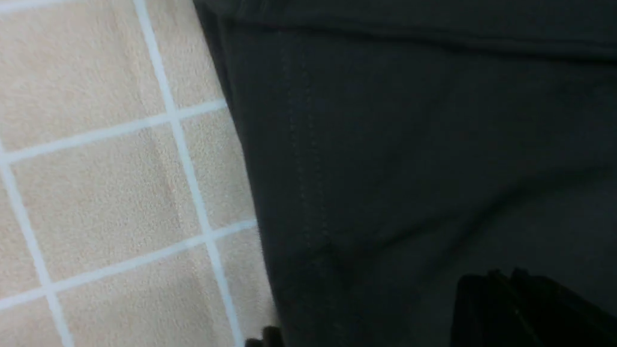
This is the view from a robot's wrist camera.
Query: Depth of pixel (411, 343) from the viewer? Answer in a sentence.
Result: Pixel (411, 343) appears at a camera distance of 7.5 inches.
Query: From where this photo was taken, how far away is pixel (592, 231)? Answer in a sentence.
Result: In this image, the depth of pixel (592, 231) is roughly 8.4 inches.
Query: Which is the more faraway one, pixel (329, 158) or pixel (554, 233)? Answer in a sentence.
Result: Between pixel (329, 158) and pixel (554, 233), the object deeper in the scene is pixel (554, 233).
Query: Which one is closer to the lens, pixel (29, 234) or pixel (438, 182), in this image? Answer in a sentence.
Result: In the depth comparison of pixel (29, 234) and pixel (438, 182), the closer one is pixel (29, 234).
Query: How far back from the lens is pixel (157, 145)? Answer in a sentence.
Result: Pixel (157, 145) is at a depth of 6.4 inches.
